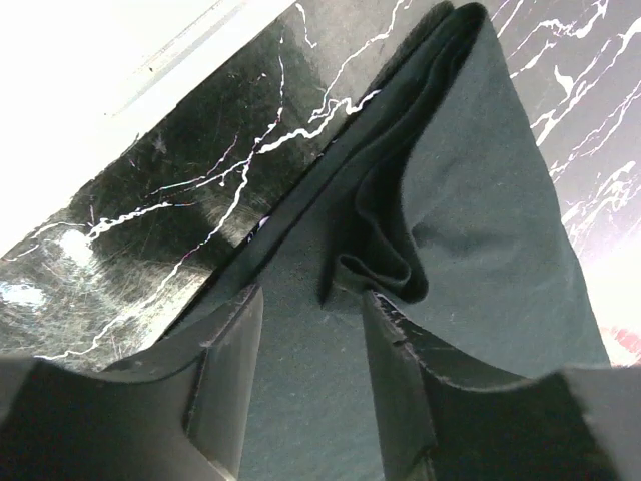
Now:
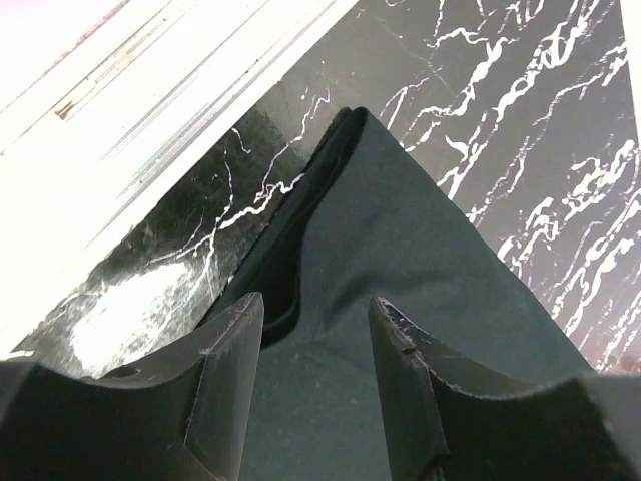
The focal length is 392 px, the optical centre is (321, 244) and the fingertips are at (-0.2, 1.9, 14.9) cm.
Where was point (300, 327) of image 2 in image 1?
[335, 286]
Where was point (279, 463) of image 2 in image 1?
[287, 424]
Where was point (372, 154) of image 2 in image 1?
[476, 77]
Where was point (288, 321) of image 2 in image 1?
[324, 278]
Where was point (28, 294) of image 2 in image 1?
out of view
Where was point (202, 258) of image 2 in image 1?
[231, 190]
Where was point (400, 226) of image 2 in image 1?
[476, 178]
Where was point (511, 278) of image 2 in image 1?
[566, 249]
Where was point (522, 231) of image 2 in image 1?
[592, 198]
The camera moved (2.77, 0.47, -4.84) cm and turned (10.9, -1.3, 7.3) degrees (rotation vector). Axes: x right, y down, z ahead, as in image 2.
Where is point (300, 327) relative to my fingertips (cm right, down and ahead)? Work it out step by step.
Same point in image 1: (335, 286)
Lens distortion: small
Without the rotation = (335, 286) rotated by (-10.9, 1.3, -7.3) degrees = (355, 361)
Parallax in x = 355 − 300 = 55 px
Pixels from centre = 355 − 321 = 34 px
Depth = (focal length × move right − pixels from centre × move ahead) / parallax = (392 × 2.77 − 34 × (-4.84)) / 55 = (1085.84 − (-164.56)) / 55 = 1250.4 / 55 = 22.7 cm
Right of the camera = (x − centre x) × depth / focal length = (300 − 321) × 22.7 / 392 = -1.2 cm
Down from the camera = (y − centre y) × depth / focal length = (327 − 244) × 22.7 / 392 = 4.8 cm
Offset = (right, down, depth) − fingertips = (-1.2, 4.8, 22.7) − (-0.2, 1.9, 14.9) = (-1.0, 2.9, 7.8) cm
Would closing now pinch that exact spot? no
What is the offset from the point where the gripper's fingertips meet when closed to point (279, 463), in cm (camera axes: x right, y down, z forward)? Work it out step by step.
Same point in image 1: (287, 424)
Lens distortion: small
Without the rotation = (287, 424) rotated by (-10.9, 1.3, -7.3) degrees = (323, 527)
Parallax in y = 527 − 463 = 64 px
Pixels from centre = 527 − 244 = 283 px
Depth = (focal length × move down − pixels from centre × move ahead) / parallax = (392 × 0.47 − 283 × (-4.84)) / 64 = (184.24 − (-1369.72)) / 64 = 1553.96 / 64 = 24.3 cm
Right of the camera ≈ -2.6 cm
Down from the camera ≈ 13.8 cm
Offset = (right, down, depth) − fingertips = (-2.6, 13.8, 24.3) − (-0.2, 1.9, 14.9) = (-2.4, 11.9, 9.4) cm
Would closing now pinch that exact spot? no
